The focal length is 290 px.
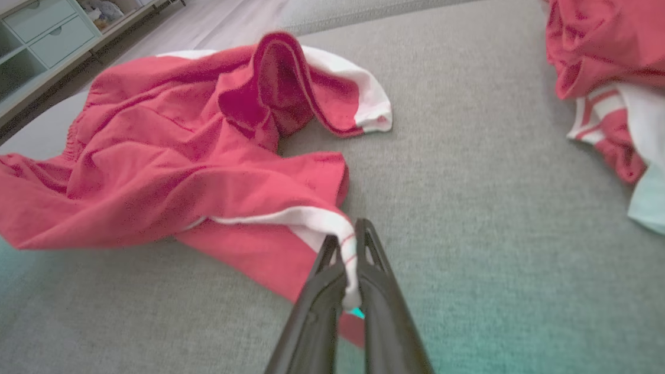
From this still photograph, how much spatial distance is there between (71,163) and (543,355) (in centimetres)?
31.3

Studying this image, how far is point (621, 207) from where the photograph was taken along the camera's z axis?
11.8 centimetres

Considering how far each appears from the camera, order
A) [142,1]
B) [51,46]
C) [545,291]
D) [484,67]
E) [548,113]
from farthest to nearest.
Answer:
[142,1] → [51,46] → [484,67] → [548,113] → [545,291]

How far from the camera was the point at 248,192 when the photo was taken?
132mm

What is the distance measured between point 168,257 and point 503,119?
213 mm

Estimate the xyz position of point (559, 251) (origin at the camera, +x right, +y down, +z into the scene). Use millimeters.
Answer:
(96, 27, 115)

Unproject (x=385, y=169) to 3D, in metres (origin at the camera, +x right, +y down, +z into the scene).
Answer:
(0.030, -0.010, 0.167)

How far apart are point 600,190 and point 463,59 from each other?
13.6 cm

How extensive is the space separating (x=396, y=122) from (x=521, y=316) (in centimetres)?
12.9

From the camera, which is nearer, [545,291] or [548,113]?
[545,291]

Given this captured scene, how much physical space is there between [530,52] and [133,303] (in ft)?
0.99

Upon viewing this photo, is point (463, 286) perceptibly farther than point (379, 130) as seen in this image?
No

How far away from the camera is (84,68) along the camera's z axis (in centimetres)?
215.5

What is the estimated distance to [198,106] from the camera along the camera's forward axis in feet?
0.72

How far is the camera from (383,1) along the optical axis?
482 millimetres

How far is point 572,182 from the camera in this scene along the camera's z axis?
0.431 ft

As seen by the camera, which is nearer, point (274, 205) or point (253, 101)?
point (274, 205)

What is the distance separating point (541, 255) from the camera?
0.12m

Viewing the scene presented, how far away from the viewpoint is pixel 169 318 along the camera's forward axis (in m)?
0.15

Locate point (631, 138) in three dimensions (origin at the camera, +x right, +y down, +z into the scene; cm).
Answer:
(12.7, -2.1, 11.5)

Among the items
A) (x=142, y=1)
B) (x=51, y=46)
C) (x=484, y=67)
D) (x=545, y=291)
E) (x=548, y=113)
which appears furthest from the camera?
(x=142, y=1)

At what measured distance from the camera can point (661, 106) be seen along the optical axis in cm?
11.9

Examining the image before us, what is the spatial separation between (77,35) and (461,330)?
2542mm
